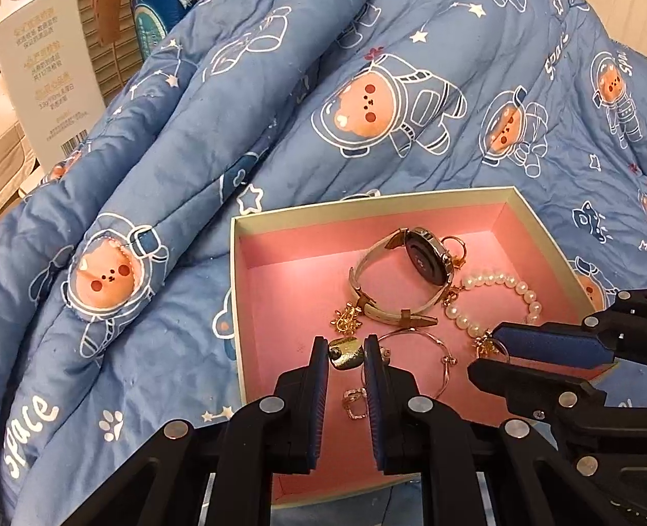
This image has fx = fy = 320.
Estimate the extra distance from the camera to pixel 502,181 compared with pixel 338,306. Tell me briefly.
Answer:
5.3 centimetres, approximately.
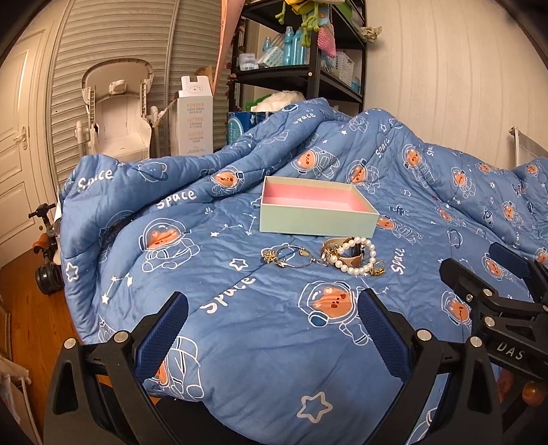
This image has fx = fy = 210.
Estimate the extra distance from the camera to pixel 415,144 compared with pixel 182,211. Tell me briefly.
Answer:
17.3 centimetres, approximately.
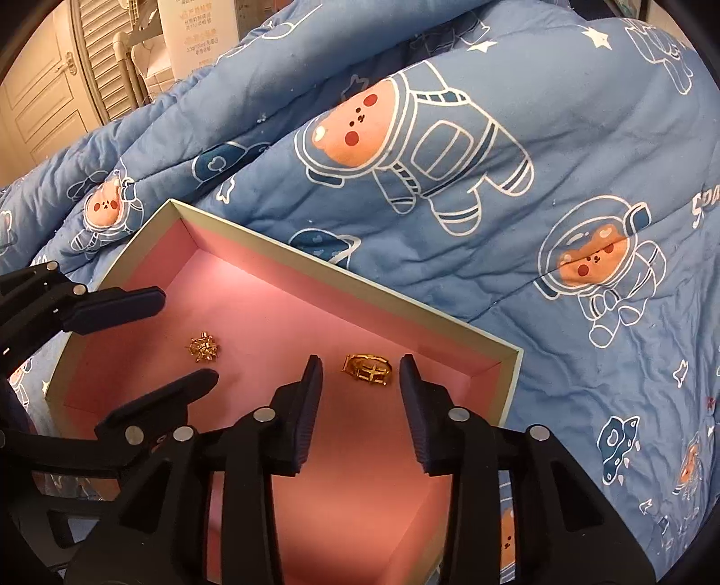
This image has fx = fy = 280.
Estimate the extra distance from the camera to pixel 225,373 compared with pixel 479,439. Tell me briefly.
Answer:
6.9 centimetres, approximately.
